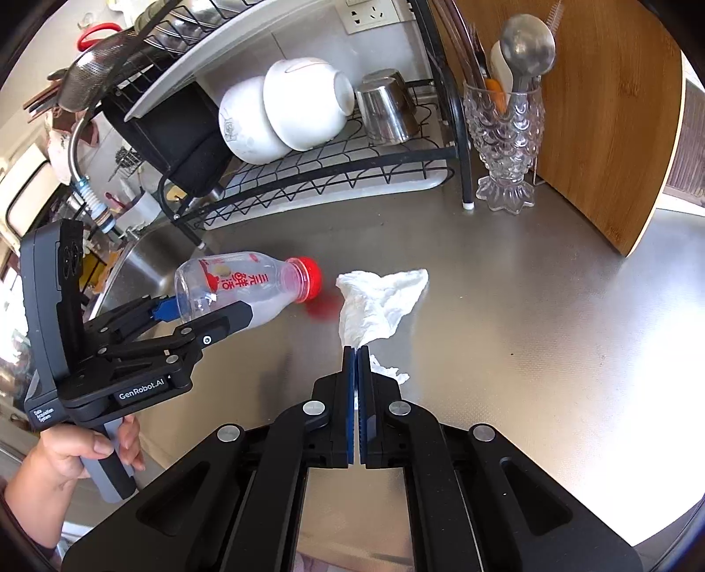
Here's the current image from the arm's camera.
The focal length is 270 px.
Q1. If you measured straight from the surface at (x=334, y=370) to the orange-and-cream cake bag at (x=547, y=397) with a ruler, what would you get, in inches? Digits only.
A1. no orange-and-cream cake bag in this image

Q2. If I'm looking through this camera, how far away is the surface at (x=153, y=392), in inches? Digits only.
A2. 3.9

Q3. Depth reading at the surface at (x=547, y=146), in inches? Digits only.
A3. 7.9

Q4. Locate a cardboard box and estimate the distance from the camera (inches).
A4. can't see any cardboard box

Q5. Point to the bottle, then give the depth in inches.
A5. (x=238, y=281), 6.9 in

